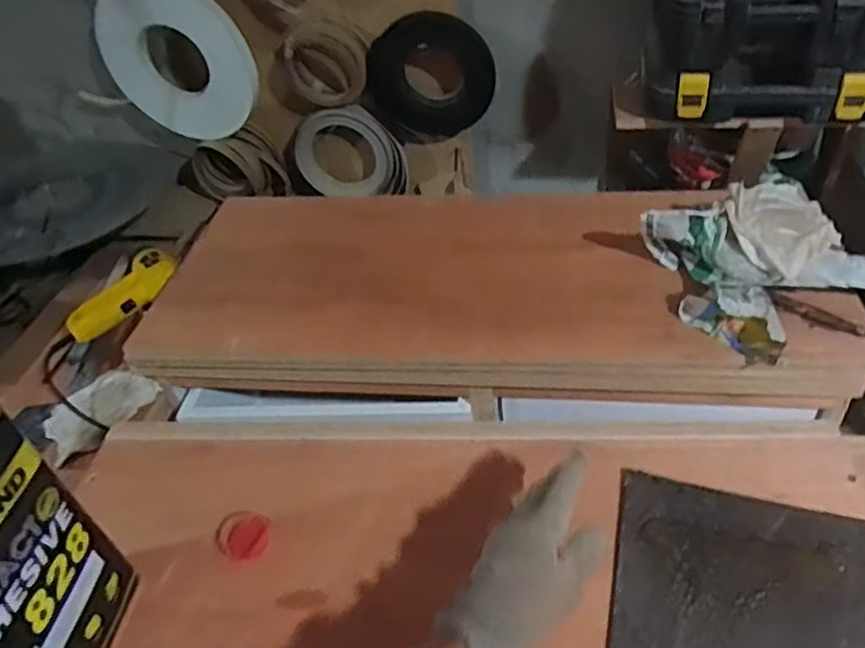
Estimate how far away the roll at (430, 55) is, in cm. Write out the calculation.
Edge pixels: (427, 10), (427, 143)
Physical size ≈ 28.9 cm
Size in pixels = 143 - 10 = 133 px
Focal length ≈ 650 px
Distance from the camera = focal length * physical size / size in pixels = 650 * 28.9 / 133 = 141.2 cm
